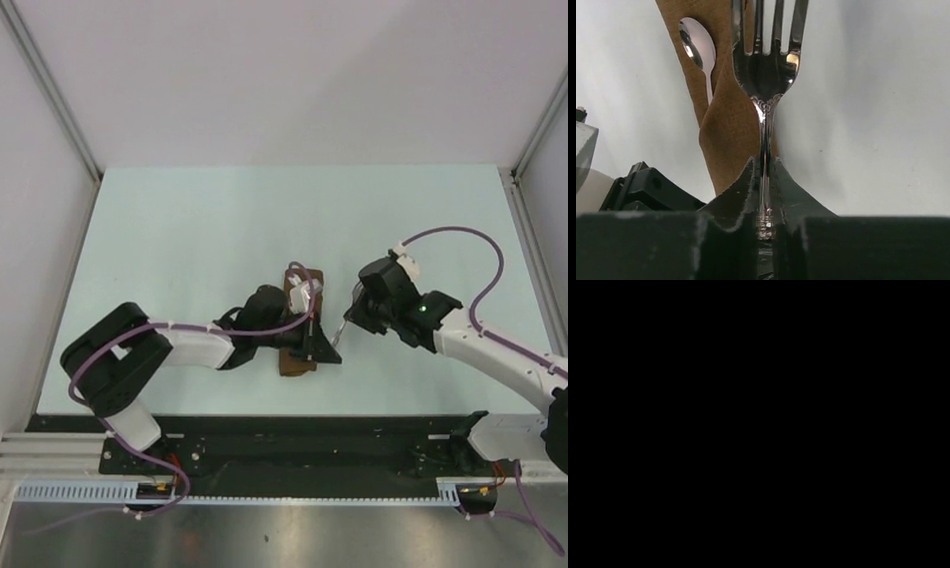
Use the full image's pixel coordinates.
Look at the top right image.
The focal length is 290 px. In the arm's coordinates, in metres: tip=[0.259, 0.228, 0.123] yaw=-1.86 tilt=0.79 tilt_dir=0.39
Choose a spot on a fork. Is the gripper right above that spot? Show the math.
Fork: pixel (768, 77)
Spot straight below the gripper: (837, 118)
Gap right in the picture ≈ 0.006 m (as if seen from straight overhead; perspective puts the point's pixel left of the landing spot)
Gap up in the picture ≈ 0.044 m
Picture right, in the arm's axes = (cos(yaw), sin(yaw)) = (cos(-1.86), sin(-1.86)) = (-0.285, -0.958)
Picture up, in the arm's axes = (-sin(yaw), cos(yaw)) = (0.958, -0.285)
Move = gap right · picture right + gap up · picture up = 0.006 · (-0.285, -0.958) + 0.044 · (0.958, -0.285) = (0.040, -0.018) m
Goal = tip + move = (0.259, 0.228) + (0.040, -0.018) = (0.299, 0.210) m
Length of the move = √(0.040² + (-0.018)²) = 0.044 m
Lined up (within 0.02 m)? 0.044 ≥ 0.02, so no
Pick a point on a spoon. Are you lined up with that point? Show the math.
Spoon: pixel (694, 40)
Spot straight below the gripper: (837, 118)
Gap right in the picture ≈ -0.118 m
Gap up in the picture ≈ 0.061 m
Picture right, in the arm's axes = (cos(yaw), sin(yaw)) = (cos(-1.86), sin(-1.86)) = (-0.285, -0.958)
Picture up, in the arm's axes = (-sin(yaw), cos(yaw)) = (0.958, -0.285)
Move = gap right · picture right + gap up · picture up = -0.118 · (-0.285, -0.958) + 0.061 · (0.958, -0.285) = (0.092, 0.096) m
Goal = tip + move = (0.259, 0.228) + (0.092, 0.096) = (0.351, 0.324) m
Length of the move = √(0.092² + 0.096²) = 0.133 m
Lined up (within 0.02 m)? 0.133 ≥ 0.02, so no
